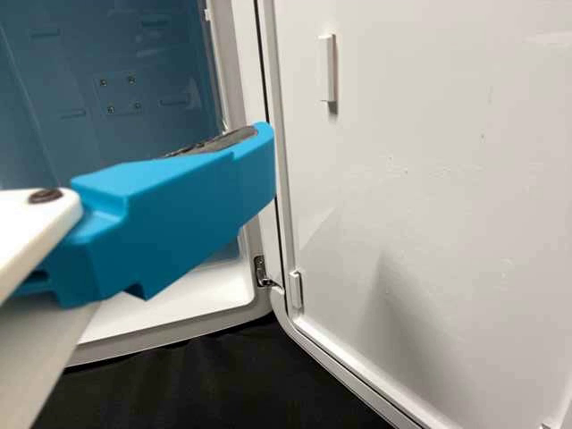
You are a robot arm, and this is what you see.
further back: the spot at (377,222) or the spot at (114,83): the spot at (114,83)
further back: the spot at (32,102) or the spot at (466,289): the spot at (32,102)
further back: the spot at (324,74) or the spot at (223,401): the spot at (223,401)
